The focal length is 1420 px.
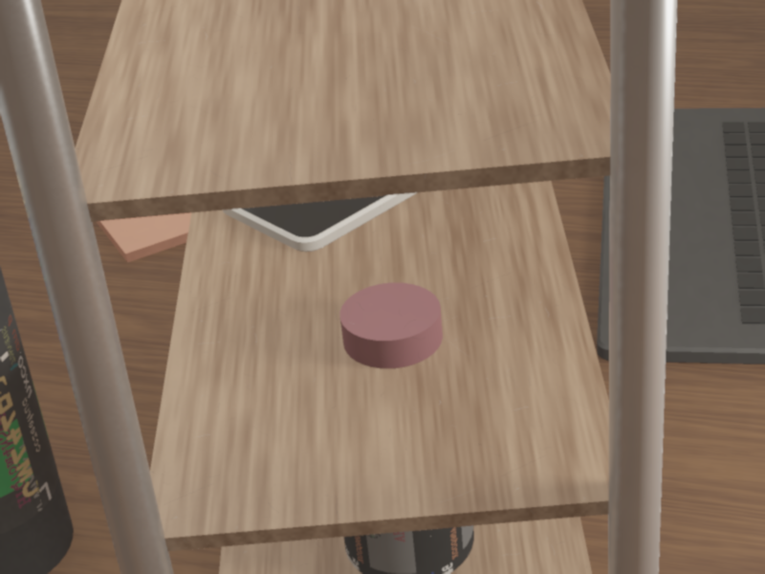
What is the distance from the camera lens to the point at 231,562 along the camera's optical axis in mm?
743

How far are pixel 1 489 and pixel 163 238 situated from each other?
0.337 meters

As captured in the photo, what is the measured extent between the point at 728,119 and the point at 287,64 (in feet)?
2.063

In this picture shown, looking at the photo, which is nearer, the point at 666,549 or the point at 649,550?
the point at 649,550

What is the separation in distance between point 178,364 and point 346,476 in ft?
0.373

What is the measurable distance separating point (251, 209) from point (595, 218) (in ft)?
1.156

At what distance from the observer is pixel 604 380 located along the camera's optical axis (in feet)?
2.802

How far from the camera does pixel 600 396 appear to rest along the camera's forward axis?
0.594 metres

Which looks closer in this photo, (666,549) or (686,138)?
(666,549)

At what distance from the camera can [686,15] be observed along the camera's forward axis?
1.283 meters

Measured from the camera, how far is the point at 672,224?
97.0 cm

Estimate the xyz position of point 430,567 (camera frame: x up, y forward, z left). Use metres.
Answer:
(-0.139, 0.705, -0.024)

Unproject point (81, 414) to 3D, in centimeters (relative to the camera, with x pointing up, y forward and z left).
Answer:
(-4.5, 50.2, 10.6)

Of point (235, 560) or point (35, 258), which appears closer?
point (235, 560)

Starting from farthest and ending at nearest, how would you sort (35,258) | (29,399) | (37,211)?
(35,258) > (29,399) > (37,211)

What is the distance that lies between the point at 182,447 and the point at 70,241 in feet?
0.506

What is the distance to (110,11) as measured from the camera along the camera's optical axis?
1.409 m

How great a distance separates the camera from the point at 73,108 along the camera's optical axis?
1231 mm

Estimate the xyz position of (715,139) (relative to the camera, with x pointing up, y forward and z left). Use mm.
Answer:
(111, 1064, -250)

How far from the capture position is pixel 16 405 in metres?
0.706

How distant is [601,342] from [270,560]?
0.831ft

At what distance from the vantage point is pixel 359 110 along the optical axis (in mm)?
501

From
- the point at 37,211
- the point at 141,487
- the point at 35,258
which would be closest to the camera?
the point at 37,211
